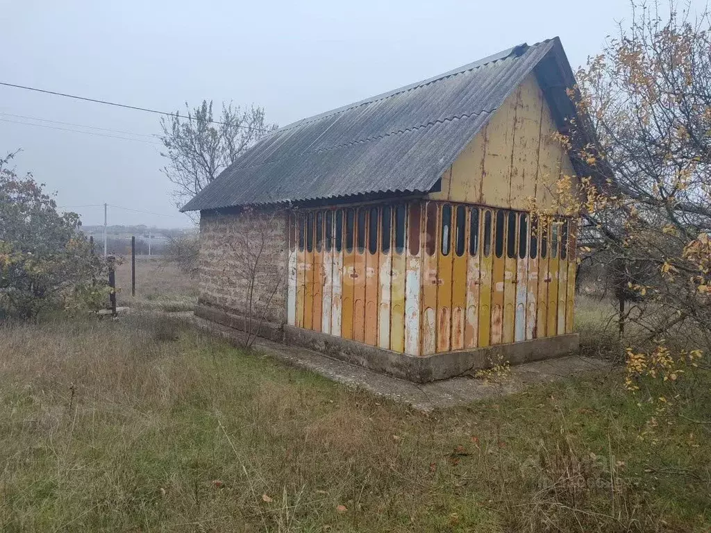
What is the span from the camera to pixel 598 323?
11453mm

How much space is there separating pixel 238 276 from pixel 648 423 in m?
8.82

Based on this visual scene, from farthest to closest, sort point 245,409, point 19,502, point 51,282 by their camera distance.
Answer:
point 51,282
point 245,409
point 19,502

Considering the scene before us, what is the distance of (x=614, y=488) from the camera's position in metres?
3.51

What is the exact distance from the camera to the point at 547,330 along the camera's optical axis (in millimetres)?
8844

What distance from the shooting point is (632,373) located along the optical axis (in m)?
4.32

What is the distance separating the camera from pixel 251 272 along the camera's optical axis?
10.4m

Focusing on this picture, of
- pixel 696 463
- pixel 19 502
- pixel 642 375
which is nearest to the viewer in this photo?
pixel 19 502

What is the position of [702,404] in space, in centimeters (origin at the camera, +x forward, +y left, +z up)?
(548, -375, -149)

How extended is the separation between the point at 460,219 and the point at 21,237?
8.61 meters

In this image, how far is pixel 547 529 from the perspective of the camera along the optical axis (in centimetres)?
319

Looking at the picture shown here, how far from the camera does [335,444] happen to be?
4.39m

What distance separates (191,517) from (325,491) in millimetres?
924

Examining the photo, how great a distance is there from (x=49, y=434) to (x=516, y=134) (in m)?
7.33

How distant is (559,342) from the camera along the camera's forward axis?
9.00 m

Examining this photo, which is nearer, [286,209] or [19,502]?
[19,502]

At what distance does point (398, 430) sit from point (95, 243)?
904 centimetres

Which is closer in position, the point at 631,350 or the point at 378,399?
the point at 631,350

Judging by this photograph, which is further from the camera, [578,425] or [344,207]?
[344,207]

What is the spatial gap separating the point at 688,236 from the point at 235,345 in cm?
701

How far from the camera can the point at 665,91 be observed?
5.24 m

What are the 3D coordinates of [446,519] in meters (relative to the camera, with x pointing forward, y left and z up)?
(3.43, -0.61, -1.71)

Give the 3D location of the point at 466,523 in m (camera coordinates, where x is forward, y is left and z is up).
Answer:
(3.41, -0.75, -1.73)
